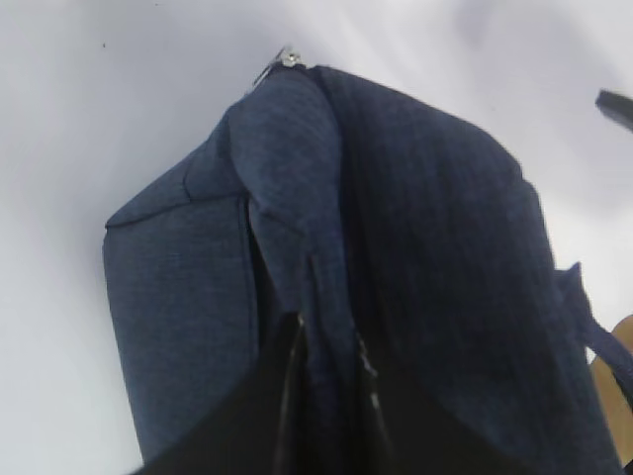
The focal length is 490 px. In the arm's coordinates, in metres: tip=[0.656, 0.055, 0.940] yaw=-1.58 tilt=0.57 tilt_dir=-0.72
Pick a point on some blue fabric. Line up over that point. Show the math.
Blue fabric: at (480, 321)
Going straight down, the gripper lands at: (214, 295)
Offset right in the picture ≈ 0.027 m
Offset up in the picture ≈ 0.009 m, after correcting for the viewing angle (in raw pixels, the point is below the landing spot)
Picture right, in the arm's axes = (cos(yaw), sin(yaw)) = (cos(-1.58), sin(-1.58)) = (-0.009, -1.000)
Picture up, in the arm's axes = (-sin(yaw), cos(yaw)) = (1.000, -0.009)
Move = offset right × picture right + offset up × picture up = 0.027 × (-0.009, -1.000) + 0.009 × (1.000, -0.009) = (0.009, -0.027) m
Target = tip + move = (0.656, 0.055) + (0.009, -0.027) = (0.665, 0.028) m
Distance to move = √(0.009² + (-0.027)²) = 0.028 m
Lined up to begin with (within 0.02 m)? 0.028 ≥ 0.02, so no
